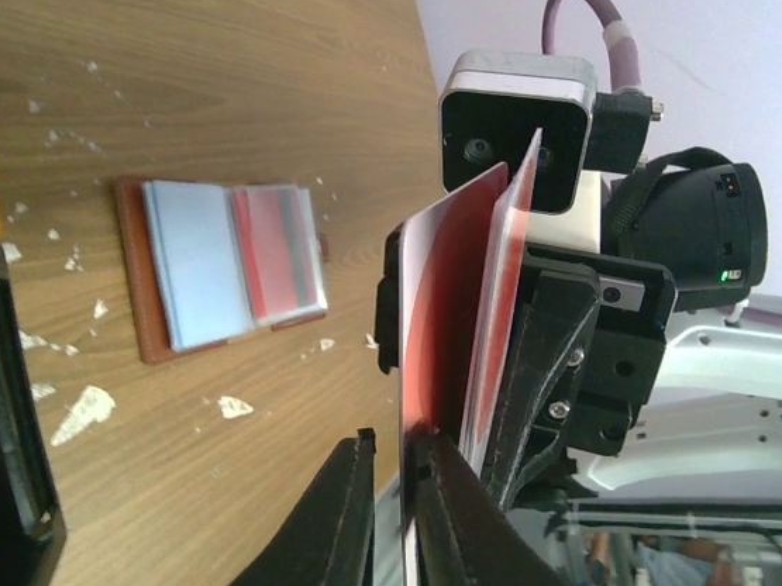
The remaining forward travel before the fingers are even with the card holder at 228,265 is 24 cm.
Relative to the jaws, the side-to-side position of the card holder at 228,265 is 10 cm left.
